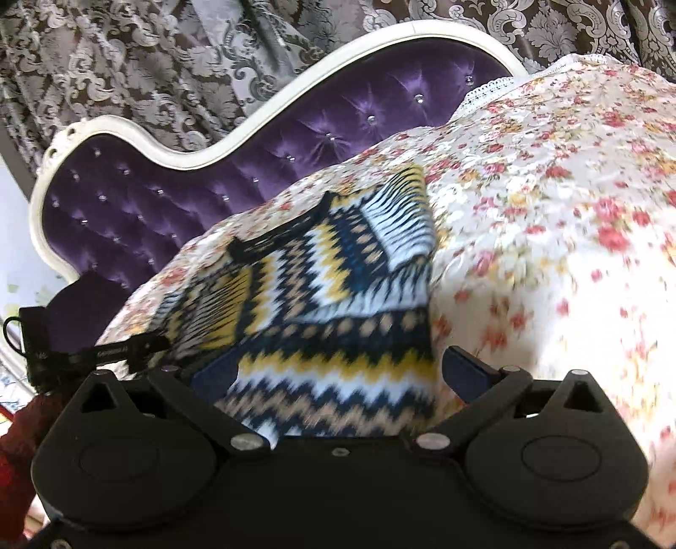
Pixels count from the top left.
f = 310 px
Operator: How far away from the viewer does pixel (326, 332) sit?
(A) 14.4 inches
(B) 9.1 inches
(C) 3.6 inches
(D) 5.8 inches
Robot: B
Operator: How far away from the viewer does pixel (119, 285) sit?
(A) 28.6 inches
(B) 48.1 inches
Robot: A
Operator: How far away from the viewer does pixel (294, 274) sit?
(A) 5.7 inches
(B) 11.5 inches
Robot: B
Operator: How far away from the viewer does pixel (607, 295) sit?
(A) 2.6 inches
(B) 5.6 inches
(C) 1.2 inches
Robot: B
Operator: How far away from the viewer does pixel (575, 451) sit?
(A) 7.9 inches
(B) 3.6 inches
(C) 16.9 inches
(D) 1.7 inches
Robot: D
Operator: How far away from the viewer does pixel (315, 371) sit?
(A) 14.3 inches
(B) 2.6 inches
(C) 4.6 inches
(D) 8.1 inches
Robot: D
Operator: Roughly how far is pixel (119, 285) from pixel (547, 113) in the actual scene?
(A) 26.0 inches
(B) 40.2 inches
(C) 16.8 inches
(D) 10.8 inches
Robot: B
Operator: Estimate the camera's range to pixel (547, 113).
(A) 52.8 inches
(B) 25.6 inches
(C) 12.5 inches
(D) 6.0 inches
Robot: C
